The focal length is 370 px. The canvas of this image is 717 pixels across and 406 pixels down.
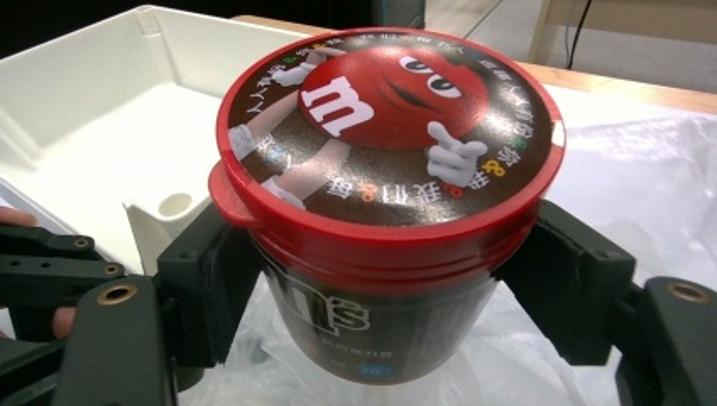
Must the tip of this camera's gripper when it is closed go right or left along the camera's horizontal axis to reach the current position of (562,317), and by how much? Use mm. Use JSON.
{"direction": "right", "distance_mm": 34}

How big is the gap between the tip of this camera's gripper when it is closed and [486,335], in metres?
0.120

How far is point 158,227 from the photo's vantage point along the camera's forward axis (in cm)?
17.7

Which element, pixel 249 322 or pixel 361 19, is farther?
pixel 361 19

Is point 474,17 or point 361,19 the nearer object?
point 361,19

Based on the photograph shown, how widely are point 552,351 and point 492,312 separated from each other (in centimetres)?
3.3

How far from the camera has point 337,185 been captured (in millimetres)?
62

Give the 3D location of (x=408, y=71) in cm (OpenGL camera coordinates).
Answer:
(1.1, 2.9, -8.2)

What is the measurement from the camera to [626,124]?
31.2 centimetres

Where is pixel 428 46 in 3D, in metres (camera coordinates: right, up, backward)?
(0.017, 0.038, -0.089)

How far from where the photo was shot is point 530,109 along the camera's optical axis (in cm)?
7.4

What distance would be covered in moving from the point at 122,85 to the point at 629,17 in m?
1.480

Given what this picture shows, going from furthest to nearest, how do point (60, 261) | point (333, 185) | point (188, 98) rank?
point (188, 98), point (60, 261), point (333, 185)

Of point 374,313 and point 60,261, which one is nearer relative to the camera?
point 374,313

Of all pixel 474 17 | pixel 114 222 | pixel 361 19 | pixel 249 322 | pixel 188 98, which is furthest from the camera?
pixel 474 17

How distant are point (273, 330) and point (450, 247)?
0.173 metres

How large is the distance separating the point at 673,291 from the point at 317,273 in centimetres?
6.0

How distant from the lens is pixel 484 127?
7.1 centimetres

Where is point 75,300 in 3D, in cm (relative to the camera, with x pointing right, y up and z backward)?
(-12.3, -4.3, -15.9)

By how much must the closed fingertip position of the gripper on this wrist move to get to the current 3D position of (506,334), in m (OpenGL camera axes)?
(0.070, -0.063, -0.082)

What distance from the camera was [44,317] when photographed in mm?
160

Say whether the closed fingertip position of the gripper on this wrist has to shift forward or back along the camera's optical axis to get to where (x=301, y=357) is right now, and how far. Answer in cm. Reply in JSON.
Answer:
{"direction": "forward", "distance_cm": 8.0}

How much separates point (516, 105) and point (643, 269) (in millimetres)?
204

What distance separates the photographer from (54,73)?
1.103 ft

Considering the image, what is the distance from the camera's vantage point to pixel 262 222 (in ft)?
0.208

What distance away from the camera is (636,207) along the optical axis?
0.249 m
